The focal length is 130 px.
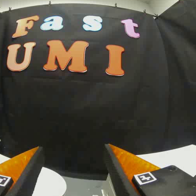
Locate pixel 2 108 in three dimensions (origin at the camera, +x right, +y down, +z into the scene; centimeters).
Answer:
(-106.9, 15.2, 112.0)

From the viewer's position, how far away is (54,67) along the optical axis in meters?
1.07

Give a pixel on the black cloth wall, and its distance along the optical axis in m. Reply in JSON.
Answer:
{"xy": [75, 114], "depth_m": 1.088}

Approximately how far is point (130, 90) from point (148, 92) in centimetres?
20.0

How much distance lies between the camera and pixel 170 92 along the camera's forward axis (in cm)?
117.8

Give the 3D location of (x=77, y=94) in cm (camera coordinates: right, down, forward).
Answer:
(-17.9, -3.5, 108.4)

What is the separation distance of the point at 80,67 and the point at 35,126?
0.78 metres

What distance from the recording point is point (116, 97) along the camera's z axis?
1.11 meters

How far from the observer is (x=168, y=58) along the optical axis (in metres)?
1.17

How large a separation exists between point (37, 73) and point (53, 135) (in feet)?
2.30

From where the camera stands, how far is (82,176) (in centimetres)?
111.6

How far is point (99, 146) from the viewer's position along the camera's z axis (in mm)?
1110

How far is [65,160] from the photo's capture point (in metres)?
1.11

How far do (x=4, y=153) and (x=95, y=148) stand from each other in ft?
3.92

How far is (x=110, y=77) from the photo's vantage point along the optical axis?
1.10 meters
